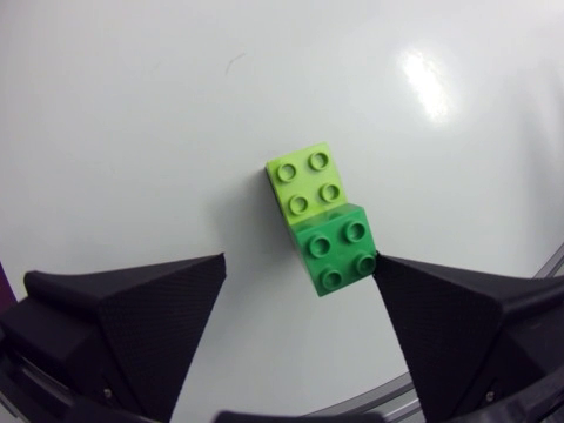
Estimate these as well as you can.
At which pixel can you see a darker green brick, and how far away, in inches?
337,246, 4.2 in
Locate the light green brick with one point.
309,182
